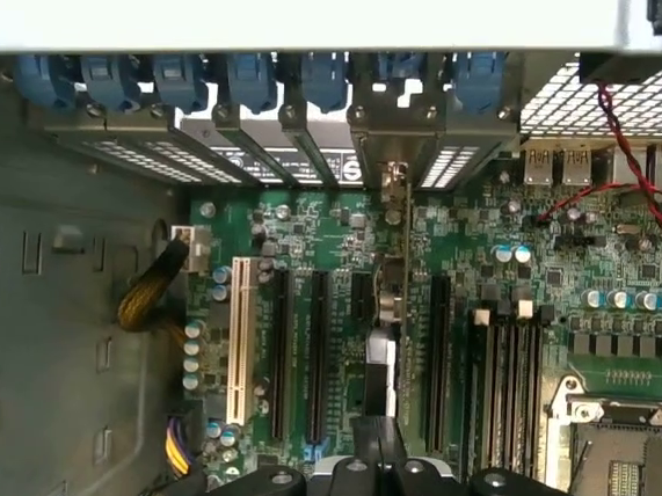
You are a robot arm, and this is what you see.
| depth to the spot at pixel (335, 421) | 24.0 centimetres |
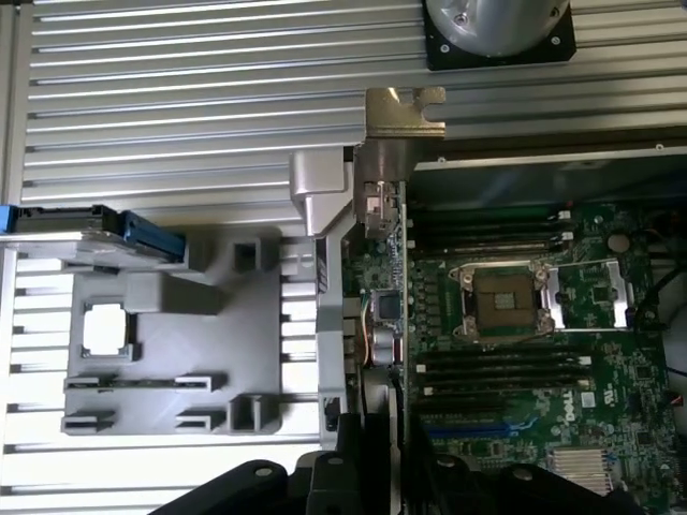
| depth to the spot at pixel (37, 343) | 44.4 centimetres |
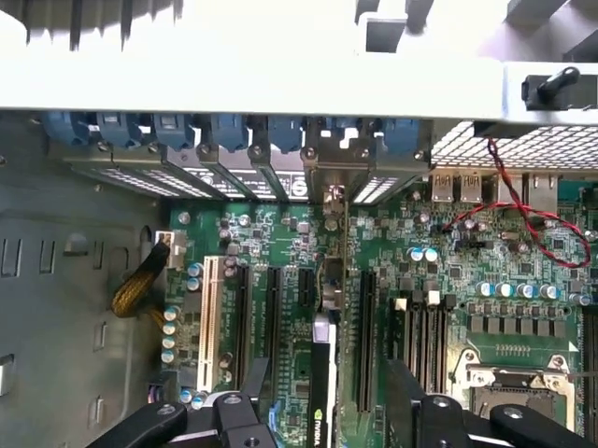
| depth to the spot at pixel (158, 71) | 10.1 centimetres |
